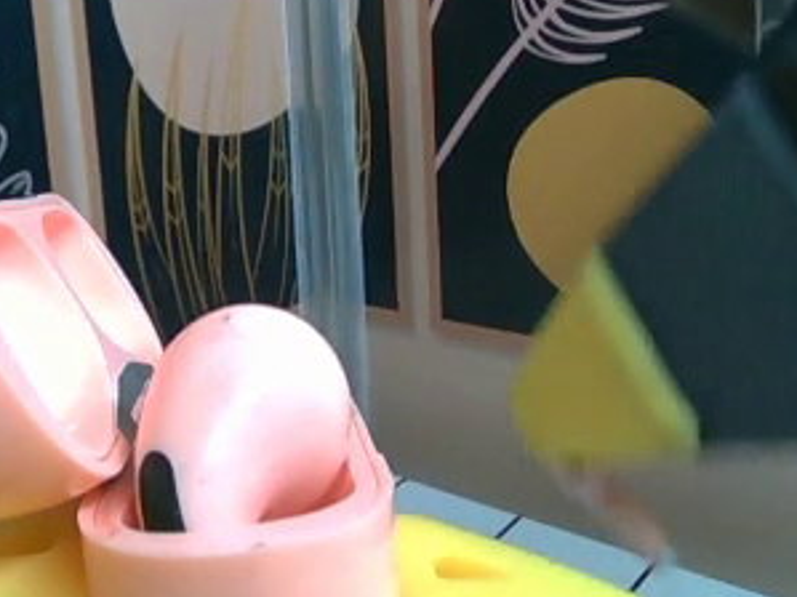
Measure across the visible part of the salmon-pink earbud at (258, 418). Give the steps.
Actual size ≈ 1.5 cm
Edges: (139, 418), (353, 418)
Size in the image = 353 − 139 = 214 px
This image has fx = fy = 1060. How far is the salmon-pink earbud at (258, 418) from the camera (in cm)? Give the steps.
Depth = focal length × actual size / size in the image = 1060 × 1.5 / 214 = 7.4 cm
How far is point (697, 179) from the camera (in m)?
0.166
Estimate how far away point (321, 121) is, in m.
0.893
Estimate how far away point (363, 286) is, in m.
0.926
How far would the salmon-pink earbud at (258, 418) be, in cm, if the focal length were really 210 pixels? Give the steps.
Depth = focal length × actual size / size in the image = 210 × 1.5 / 214 = 1.5 cm
